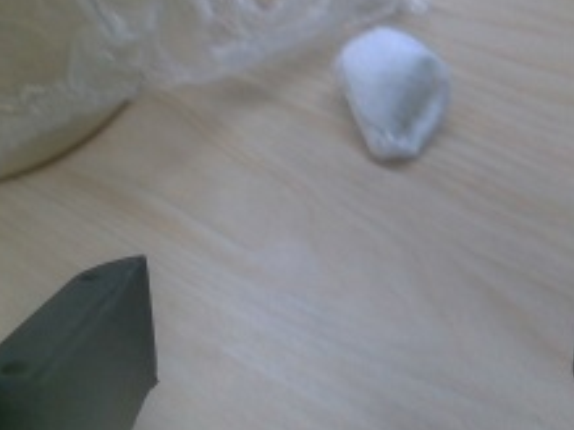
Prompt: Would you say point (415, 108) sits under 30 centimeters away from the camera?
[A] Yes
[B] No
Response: [A] Yes

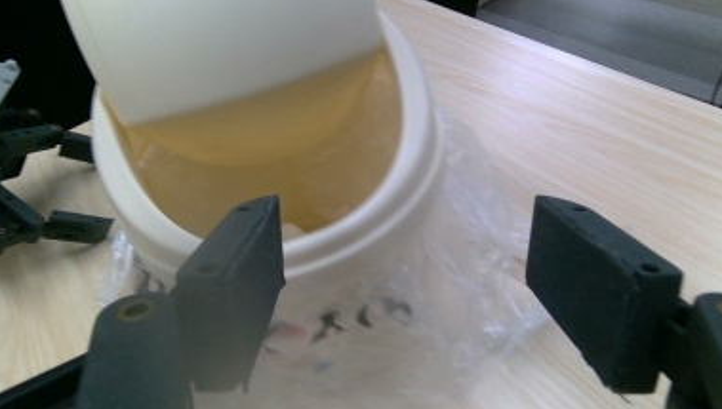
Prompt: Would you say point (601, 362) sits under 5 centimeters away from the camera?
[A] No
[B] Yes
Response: [A] No

